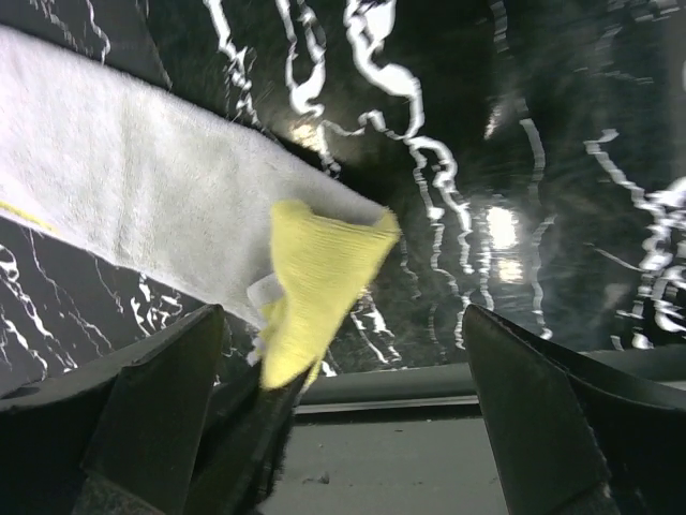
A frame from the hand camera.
Q1. Given the gripper's current pointing direction, how far ahead of the fingertips is the yellow towel at pixel (325,258)?
A1. Around 45 millimeters.

Q2. how much do we shift the wrist sideways to center the fingers on the yellow towel at pixel (325,258)
A2. Left: 8 millimeters.

